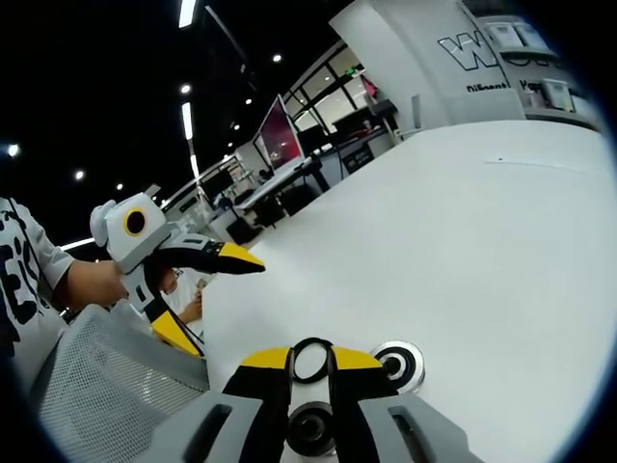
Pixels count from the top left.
From the lens, the spot at pixel x=362, y=338 is about 6 inches away.
In terms of distance to the camera, between the spot at pixel x=230, y=165 and the spot at pixel x=435, y=363 the larger belongs to the spot at pixel x=230, y=165.
Seen from the camera, the spot at pixel x=305, y=293 lies at a depth of 10 inches.
The z-distance from the camera to the spot at pixel x=285, y=247 is 16 inches.
